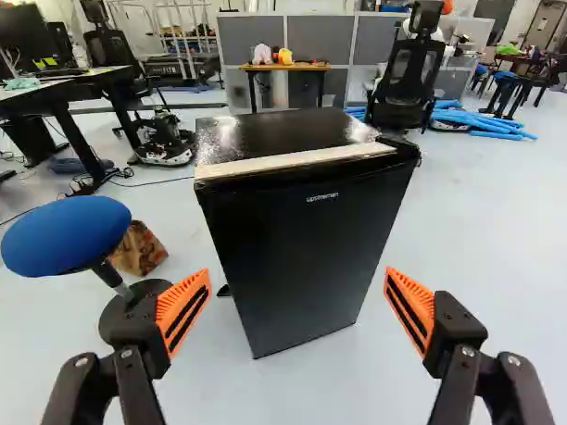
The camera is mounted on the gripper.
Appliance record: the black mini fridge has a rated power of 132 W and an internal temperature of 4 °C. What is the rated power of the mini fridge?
132 W
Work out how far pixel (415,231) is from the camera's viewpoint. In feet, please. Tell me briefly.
Approximately 4.5 ft.
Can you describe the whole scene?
A black mini fridge stands in the middle of a pale floor, with a round blue stool to its left and orange-tipped grippers reaching in from the bottom of the view. Behind it are desks, dark office chairs, grey partitions and a small wooden-topped table with objects on it. Long blue tube-like items lie on the floor at the back right.
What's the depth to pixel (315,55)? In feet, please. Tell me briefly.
The camera is 8.9 ft from pixel (315,55).
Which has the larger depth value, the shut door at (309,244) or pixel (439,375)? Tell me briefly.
It's the shut door at (309,244).
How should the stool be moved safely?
Grip it by its central post and keep it upright so it doesn't tip over.
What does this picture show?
A black mini fridge stands on a pale floor in a cluttered workspace, with two orange-tipped grippers in the foreground.
